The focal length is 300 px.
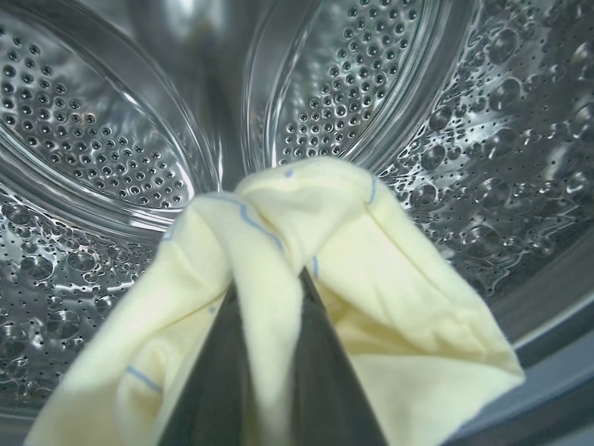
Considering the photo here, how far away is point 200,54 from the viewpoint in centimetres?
26.4

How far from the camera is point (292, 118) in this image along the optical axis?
34.2 cm

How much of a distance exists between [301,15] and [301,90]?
7.0cm

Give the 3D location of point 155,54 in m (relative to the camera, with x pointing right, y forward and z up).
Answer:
(-0.126, 0.255, 0.151)

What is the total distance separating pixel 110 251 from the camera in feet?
1.038

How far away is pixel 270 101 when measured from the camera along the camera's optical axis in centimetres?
32.0

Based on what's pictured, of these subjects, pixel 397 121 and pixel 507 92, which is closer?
pixel 507 92

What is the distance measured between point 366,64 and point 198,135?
0.642 feet

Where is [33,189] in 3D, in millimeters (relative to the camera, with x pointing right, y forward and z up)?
(-276, 291, 35)

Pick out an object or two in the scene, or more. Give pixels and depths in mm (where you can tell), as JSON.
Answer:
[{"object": "steel drum", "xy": [61, 136], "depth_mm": 289}, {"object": "bear-printed yellow garment", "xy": [383, 309]}]

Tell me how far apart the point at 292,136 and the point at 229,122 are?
0.077 meters

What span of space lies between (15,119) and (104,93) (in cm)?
9.5

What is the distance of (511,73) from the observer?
0.851 ft

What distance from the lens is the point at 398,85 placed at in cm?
34.0

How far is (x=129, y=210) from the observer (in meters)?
0.353

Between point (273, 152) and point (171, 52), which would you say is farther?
point (273, 152)

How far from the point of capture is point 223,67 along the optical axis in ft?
0.913
